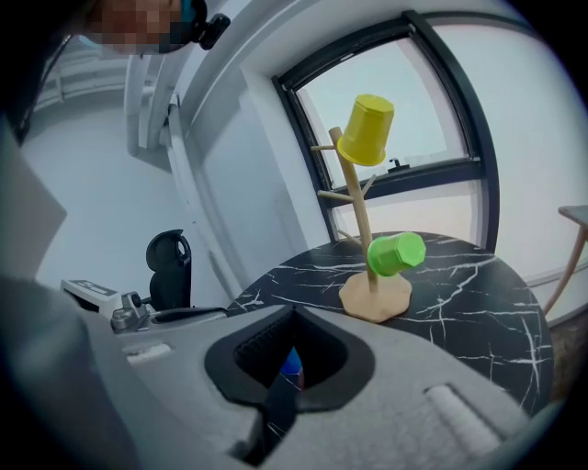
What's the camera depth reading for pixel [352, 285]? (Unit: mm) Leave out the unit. 318
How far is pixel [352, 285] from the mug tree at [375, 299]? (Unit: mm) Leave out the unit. 75
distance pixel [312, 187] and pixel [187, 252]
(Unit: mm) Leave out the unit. 773
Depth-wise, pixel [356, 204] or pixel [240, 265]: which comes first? pixel [356, 204]
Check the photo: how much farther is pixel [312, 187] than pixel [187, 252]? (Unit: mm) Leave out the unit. 172
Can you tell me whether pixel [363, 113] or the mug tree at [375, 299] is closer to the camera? pixel [363, 113]
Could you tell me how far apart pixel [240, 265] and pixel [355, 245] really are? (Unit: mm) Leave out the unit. 1020
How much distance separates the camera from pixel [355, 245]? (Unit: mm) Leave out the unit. 532
